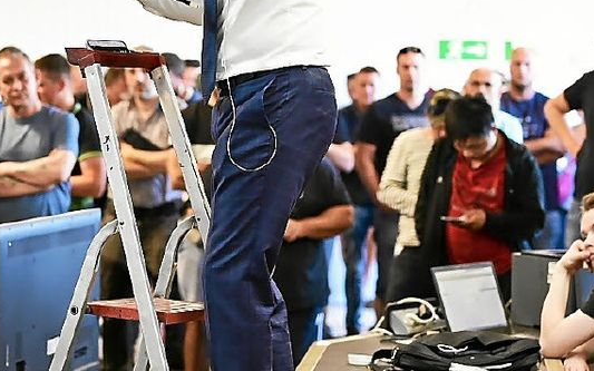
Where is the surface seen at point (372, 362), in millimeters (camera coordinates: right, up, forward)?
(209, -493, 3943)

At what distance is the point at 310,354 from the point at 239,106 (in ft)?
4.32

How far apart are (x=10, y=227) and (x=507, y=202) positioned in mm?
2842

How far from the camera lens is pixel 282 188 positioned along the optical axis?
2917mm

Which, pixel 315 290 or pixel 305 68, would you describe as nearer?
pixel 305 68

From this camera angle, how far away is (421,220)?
20.4ft

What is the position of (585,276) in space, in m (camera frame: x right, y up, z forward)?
(0.94, -0.30, 4.68)

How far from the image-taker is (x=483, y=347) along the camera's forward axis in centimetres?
405

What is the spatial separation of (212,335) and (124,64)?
0.65 meters

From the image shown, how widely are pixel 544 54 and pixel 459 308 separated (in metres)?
7.04

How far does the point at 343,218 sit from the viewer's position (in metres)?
6.00

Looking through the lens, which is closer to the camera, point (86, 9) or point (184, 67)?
point (184, 67)

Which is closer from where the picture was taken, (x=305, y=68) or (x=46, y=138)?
(x=305, y=68)

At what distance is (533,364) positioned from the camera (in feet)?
12.7

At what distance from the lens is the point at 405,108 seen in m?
8.14

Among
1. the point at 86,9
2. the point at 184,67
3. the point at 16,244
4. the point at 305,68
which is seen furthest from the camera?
the point at 86,9

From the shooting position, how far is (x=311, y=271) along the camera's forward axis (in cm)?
596

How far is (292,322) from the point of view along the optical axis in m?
5.95

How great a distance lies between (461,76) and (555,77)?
75cm

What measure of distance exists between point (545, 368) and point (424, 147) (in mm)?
2594

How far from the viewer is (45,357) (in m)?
3.99

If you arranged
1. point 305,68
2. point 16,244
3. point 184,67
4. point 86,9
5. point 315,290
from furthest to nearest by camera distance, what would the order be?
1. point 86,9
2. point 184,67
3. point 315,290
4. point 16,244
5. point 305,68

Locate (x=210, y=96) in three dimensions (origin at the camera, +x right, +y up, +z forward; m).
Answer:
(-0.19, 0.20, 3.04)
